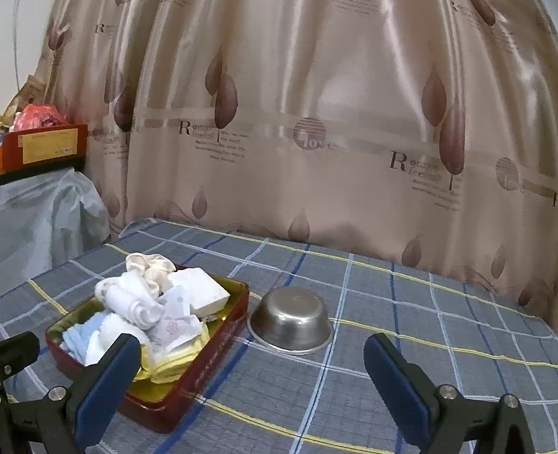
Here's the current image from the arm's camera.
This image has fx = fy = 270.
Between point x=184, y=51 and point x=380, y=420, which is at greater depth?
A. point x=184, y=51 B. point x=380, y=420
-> A. point x=184, y=51
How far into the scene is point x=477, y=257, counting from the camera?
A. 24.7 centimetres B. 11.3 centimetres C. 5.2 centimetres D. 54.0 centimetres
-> D. 54.0 centimetres
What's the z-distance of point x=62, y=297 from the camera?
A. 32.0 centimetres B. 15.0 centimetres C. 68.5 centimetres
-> A. 32.0 centimetres
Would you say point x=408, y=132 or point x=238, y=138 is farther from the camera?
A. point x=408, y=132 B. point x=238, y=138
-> B. point x=238, y=138
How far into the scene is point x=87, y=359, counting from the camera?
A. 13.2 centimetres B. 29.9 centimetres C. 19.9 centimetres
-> C. 19.9 centimetres
